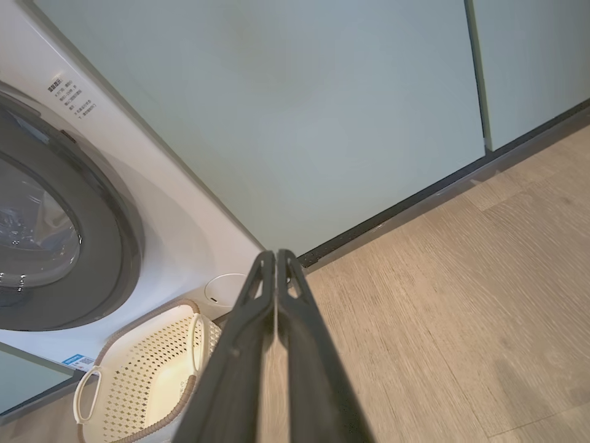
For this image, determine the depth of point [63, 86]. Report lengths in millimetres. about 313 millimetres
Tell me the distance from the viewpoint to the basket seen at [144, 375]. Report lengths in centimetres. about 64.7 centimetres
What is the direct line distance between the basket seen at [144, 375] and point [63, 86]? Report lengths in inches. about 23.9 inches
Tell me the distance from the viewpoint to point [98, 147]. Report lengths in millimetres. about 364 millimetres
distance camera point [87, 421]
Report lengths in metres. about 0.509 metres
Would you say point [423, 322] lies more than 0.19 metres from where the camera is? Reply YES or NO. YES
